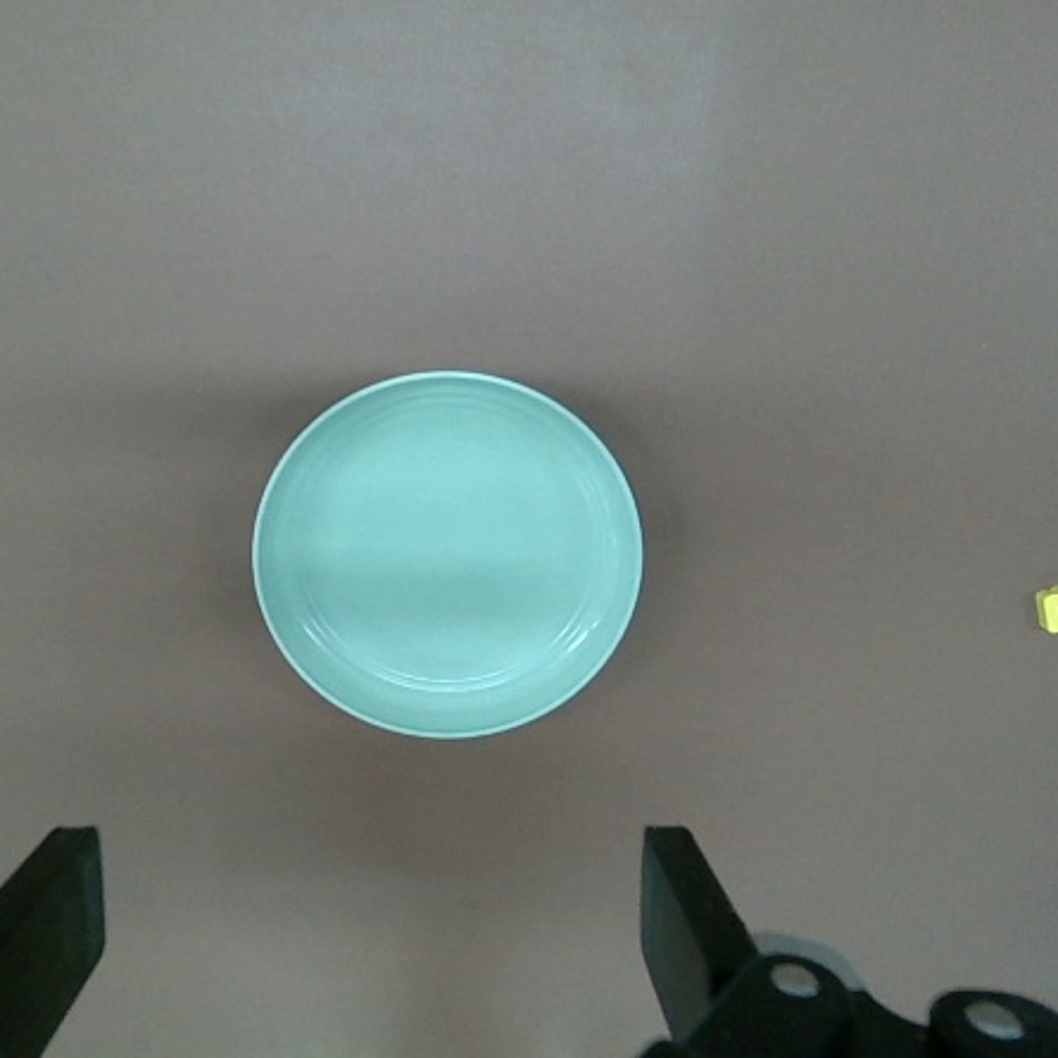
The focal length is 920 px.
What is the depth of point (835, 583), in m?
0.50
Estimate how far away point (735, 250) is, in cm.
44.9
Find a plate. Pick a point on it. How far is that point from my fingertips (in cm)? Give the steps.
Where the fingertips would meet: at (375, 846), depth ≈ 16.4 cm
Plate: at (450, 536), depth ≈ 48.8 cm
Forward = object depth − fingertip depth = 48.8 − 16.4 = 32.4 cm
Right of the fingertips ≈ 2.0 cm
Down from the fingertips ≈ -4.2 cm
Distance = √(forward² + right² + down²) = √(32.4² + 2.0² + (-4.2)²) = 32.7 cm
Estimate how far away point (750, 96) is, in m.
0.43
